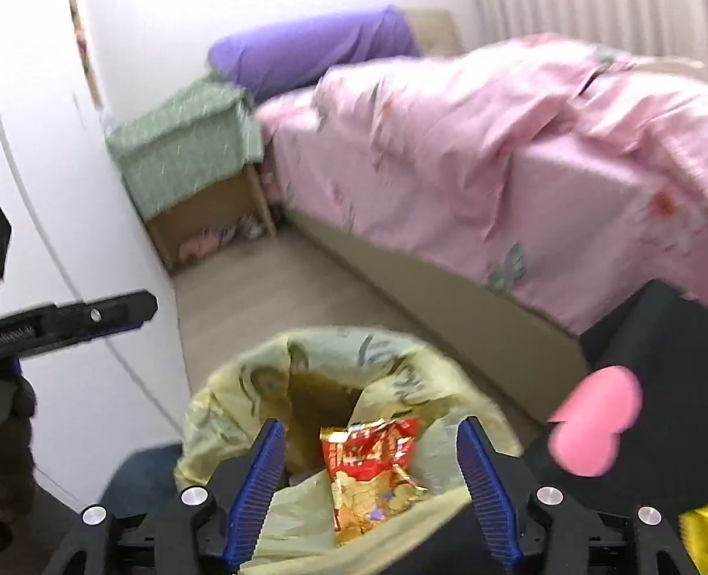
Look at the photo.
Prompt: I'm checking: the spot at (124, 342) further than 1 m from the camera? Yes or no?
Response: no

